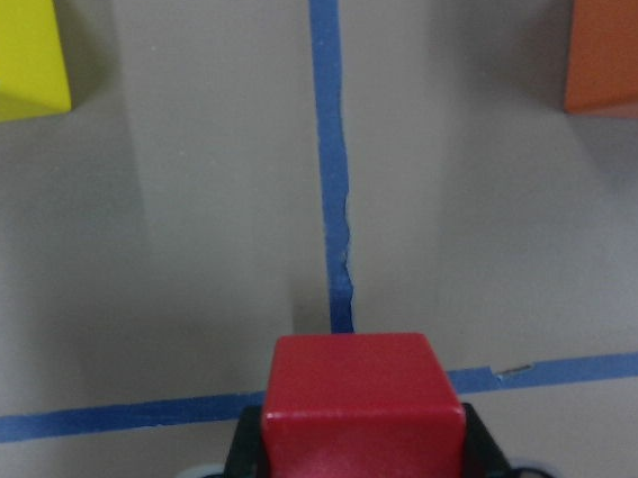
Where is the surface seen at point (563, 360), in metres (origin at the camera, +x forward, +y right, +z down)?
(0.199, 0.093, 0.046)

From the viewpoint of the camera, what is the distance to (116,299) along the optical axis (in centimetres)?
18.4

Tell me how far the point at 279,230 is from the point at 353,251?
28 millimetres

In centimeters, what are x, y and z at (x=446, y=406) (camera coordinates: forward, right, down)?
(13.1, 3.2, 4.2)

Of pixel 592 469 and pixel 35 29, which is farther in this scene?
pixel 592 469

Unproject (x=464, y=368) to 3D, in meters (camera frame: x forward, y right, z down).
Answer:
(0.196, 0.055, 0.049)

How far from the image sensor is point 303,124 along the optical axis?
0.181 m

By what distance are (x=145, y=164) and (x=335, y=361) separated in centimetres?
9.3

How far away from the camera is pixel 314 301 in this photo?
0.189 metres

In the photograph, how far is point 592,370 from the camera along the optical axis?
200 millimetres

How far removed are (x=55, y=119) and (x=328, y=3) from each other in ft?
0.325

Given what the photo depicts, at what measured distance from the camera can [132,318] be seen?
0.608ft

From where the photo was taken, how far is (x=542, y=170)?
189 mm

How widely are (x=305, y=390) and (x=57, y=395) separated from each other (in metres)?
0.106

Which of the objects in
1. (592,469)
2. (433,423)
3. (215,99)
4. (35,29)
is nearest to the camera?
(433,423)

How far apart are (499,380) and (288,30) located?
0.486 feet

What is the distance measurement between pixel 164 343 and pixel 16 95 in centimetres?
9.4

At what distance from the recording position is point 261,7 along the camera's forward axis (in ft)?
0.574

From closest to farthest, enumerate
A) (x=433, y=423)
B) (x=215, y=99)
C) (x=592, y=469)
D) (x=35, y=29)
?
(x=433, y=423), (x=35, y=29), (x=215, y=99), (x=592, y=469)

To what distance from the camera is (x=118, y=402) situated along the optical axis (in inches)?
7.43

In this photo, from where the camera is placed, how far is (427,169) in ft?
0.609

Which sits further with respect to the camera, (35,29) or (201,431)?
(201,431)
